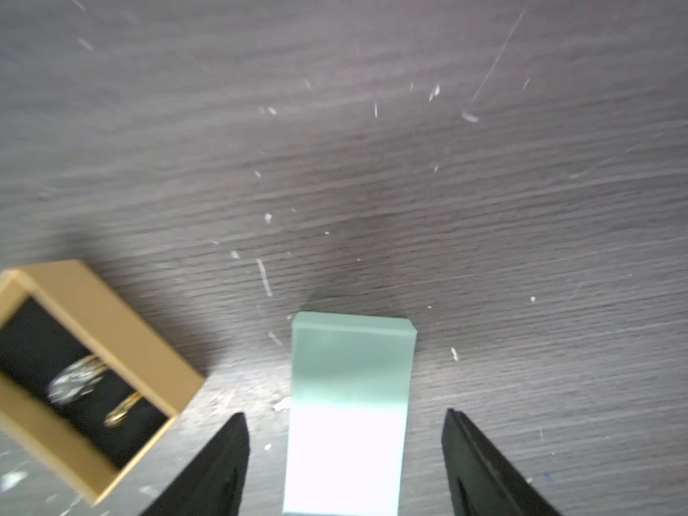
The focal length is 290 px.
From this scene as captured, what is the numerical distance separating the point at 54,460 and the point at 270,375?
3.38 inches

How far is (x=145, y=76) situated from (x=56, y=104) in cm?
4.0

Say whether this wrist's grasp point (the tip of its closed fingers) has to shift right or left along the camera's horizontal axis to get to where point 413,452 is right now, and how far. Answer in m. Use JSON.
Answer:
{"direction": "right", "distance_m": 0.029}

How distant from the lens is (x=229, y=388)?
5.43 inches

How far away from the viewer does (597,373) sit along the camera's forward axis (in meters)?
0.130

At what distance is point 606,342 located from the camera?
12.8 cm

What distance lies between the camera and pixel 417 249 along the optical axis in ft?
0.419

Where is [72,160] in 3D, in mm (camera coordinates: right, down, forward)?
(-117, -40, 130)

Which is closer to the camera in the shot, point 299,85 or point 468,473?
point 468,473

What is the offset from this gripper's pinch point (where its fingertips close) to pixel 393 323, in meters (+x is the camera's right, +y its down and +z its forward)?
(0.017, -0.025, 0.029)

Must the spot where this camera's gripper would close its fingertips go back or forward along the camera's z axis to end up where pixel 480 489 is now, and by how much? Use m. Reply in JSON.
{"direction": "back", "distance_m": 0.031}

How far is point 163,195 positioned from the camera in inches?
5.11

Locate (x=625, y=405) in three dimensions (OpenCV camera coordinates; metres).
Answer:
(0.134, 0.065, 0.131)

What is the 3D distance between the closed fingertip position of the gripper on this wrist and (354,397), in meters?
0.023

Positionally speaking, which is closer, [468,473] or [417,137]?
[468,473]

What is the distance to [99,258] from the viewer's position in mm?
134

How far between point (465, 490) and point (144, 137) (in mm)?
166

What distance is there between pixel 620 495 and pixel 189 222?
239mm

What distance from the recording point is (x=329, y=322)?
0.121 meters

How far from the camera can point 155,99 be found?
0.414 ft

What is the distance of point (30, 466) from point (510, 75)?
0.919ft

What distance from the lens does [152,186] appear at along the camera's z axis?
0.130 meters

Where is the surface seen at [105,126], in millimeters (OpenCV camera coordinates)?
(-102, -53, 128)

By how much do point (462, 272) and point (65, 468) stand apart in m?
0.179
